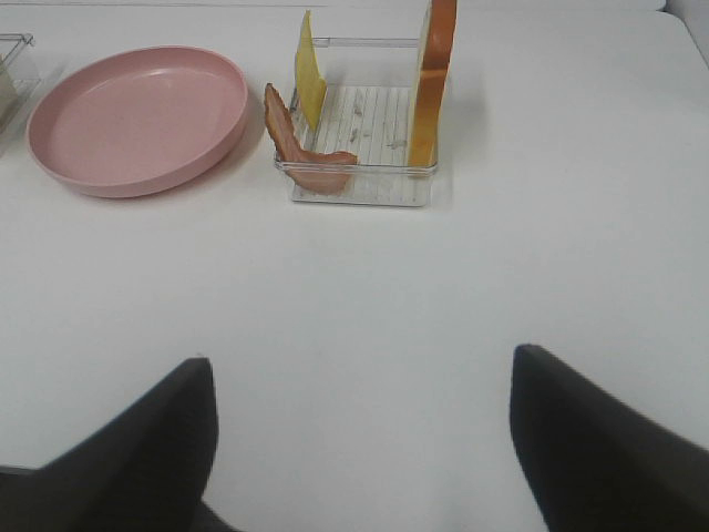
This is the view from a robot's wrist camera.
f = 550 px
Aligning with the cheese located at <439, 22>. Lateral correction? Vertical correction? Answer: 7.1 cm right, 7.9 cm up
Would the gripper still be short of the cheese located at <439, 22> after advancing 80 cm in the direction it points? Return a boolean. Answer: false
